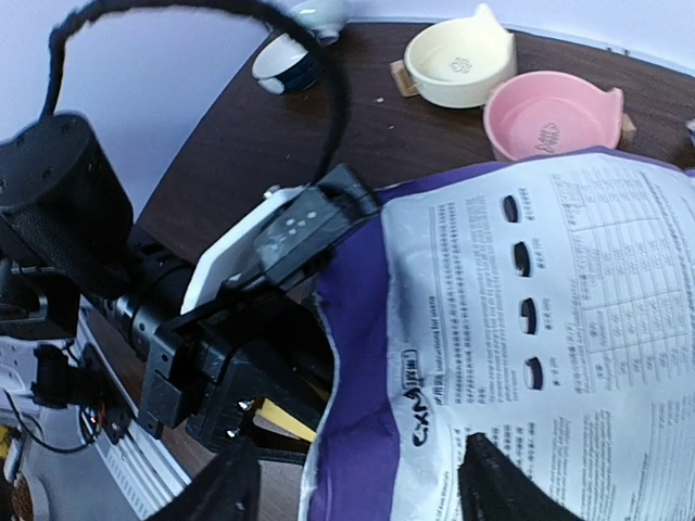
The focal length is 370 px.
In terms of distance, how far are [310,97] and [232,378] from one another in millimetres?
468

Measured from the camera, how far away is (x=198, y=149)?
58.3cm

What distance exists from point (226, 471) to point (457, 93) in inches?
15.14

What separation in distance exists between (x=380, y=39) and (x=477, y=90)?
0.244 m

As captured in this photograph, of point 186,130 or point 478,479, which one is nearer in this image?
point 478,479

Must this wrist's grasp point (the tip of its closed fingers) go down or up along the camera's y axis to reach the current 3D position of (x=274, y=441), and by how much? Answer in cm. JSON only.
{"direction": "down", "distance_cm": 3.3}

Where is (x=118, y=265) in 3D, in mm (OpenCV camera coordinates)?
(-117, 4, 159)

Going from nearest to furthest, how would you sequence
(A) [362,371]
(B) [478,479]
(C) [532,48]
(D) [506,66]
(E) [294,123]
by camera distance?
(B) [478,479]
(A) [362,371]
(D) [506,66]
(C) [532,48]
(E) [294,123]

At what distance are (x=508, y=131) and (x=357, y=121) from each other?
197 mm

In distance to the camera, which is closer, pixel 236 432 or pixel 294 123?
pixel 236 432

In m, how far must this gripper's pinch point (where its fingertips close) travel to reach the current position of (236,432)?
0.084

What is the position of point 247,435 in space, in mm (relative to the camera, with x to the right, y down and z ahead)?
(-51, 85, 157)

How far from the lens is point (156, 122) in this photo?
23.31 inches

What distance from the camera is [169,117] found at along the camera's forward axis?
1.999ft

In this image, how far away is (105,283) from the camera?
0.487 feet

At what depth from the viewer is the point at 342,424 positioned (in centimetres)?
15.1

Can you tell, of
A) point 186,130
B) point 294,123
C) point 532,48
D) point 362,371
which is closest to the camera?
point 362,371

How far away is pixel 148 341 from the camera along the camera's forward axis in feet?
0.515

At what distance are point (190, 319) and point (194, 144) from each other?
21.66 inches

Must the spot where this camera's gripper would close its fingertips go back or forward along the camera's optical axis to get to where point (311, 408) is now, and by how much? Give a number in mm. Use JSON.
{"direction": "forward", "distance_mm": 55}

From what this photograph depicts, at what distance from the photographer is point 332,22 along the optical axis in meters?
0.498

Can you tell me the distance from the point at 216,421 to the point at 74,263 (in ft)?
0.311

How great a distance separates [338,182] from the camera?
140mm

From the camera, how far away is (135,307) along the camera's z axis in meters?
0.160

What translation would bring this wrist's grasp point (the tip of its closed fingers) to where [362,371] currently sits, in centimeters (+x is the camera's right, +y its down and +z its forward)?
(0.3, -0.1, 7.5)

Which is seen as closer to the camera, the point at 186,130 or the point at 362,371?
the point at 362,371

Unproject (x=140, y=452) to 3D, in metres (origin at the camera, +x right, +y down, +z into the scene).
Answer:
(-0.290, 0.265, 0.397)
